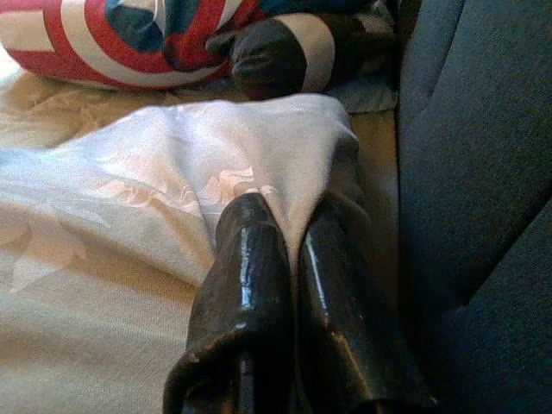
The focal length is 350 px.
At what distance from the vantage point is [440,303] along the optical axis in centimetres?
25.2

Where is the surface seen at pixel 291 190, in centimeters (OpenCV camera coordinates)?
(0.5, -0.3, 9.0)

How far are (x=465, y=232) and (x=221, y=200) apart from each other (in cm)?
17.8

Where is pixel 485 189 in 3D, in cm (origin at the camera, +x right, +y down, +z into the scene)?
(12.3, -0.8, 19.8)

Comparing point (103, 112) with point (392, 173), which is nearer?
point (392, 173)

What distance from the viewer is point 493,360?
17.0 centimetres

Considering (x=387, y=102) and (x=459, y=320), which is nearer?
(x=459, y=320)

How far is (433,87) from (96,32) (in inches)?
24.91

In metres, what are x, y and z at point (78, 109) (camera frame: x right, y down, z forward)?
(-0.412, -0.200, 0.739)

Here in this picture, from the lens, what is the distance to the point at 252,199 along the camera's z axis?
0.272ft

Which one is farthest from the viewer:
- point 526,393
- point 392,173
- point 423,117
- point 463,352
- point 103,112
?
point 103,112

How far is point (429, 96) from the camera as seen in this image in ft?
1.246

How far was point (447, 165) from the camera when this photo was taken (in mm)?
270

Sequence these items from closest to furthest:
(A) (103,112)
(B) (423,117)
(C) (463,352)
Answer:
1. (C) (463,352)
2. (B) (423,117)
3. (A) (103,112)

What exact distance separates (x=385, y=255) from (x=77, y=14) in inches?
28.24

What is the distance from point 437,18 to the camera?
0.386m

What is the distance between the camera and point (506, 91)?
187 millimetres

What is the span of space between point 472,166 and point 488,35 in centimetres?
8.8

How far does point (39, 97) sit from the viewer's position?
0.784 meters

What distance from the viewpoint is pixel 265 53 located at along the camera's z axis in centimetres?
55.7

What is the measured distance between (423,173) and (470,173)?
5.17 inches

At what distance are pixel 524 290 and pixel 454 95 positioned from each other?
0.184 metres

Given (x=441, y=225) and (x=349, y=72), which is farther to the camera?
(x=349, y=72)
